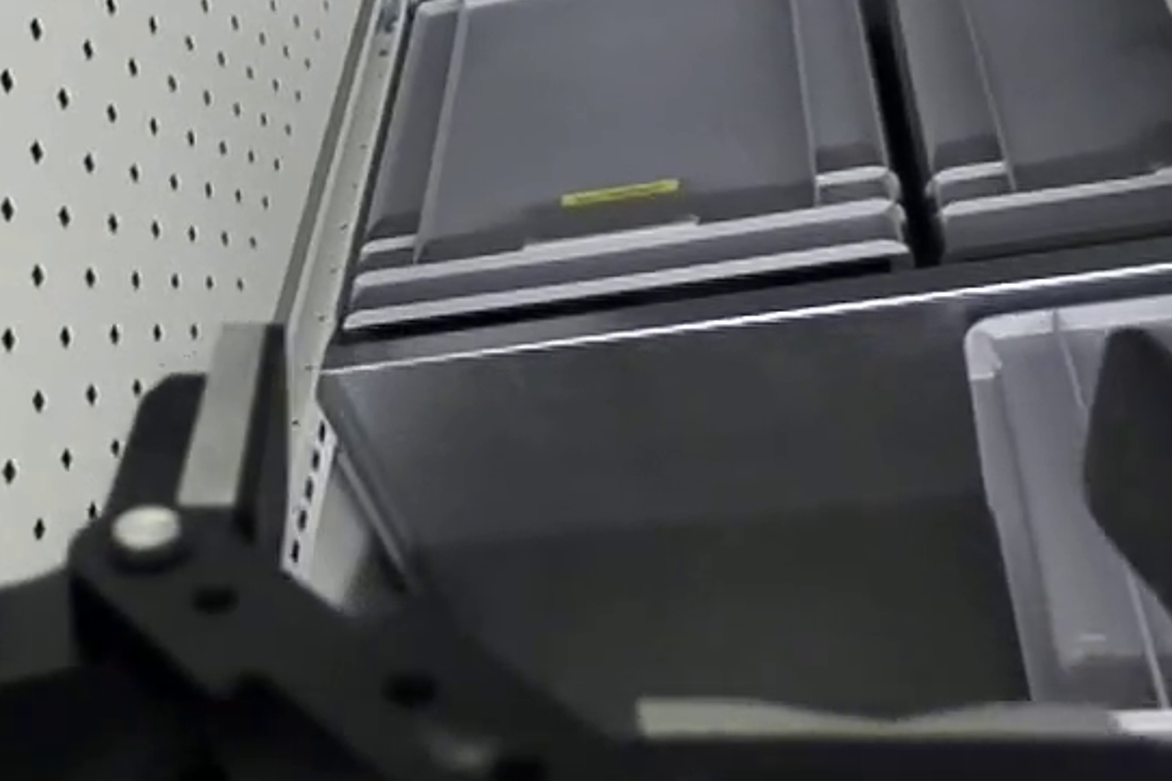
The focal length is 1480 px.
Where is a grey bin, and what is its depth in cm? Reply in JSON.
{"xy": [638, 115], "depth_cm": 115.8}
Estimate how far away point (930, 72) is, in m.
1.089
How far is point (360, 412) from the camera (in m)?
1.056
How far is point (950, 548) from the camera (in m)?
1.071
